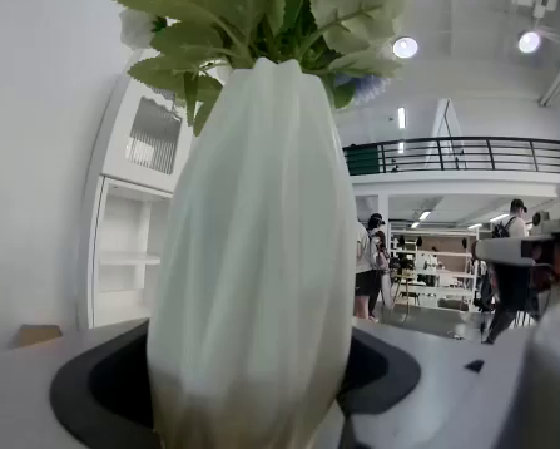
Report the depth value at the point at (120, 167). Use a full sentence.
From the look of it, the point at (120, 167) is 413 mm from the camera.
Report the depth value at the point at (213, 146). Use a full sentence.
From the look of it, the point at (213, 146) is 73 mm from the camera.
Report the depth value at the point at (285, 276). Use a full sentence.
From the look of it, the point at (285, 276) is 72 mm from the camera.
Report the depth value at the point at (367, 113). Use a full sentence.
From the look of it, the point at (367, 113) is 4277 mm from the camera.
Report the depth value at the point at (95, 220). Use a full sentence.
From the look of it, the point at (95, 220) is 363 mm from the camera.
Report the depth value at the point at (312, 228). Use a full sentence.
From the look of it, the point at (312, 228) is 79 mm from the camera.
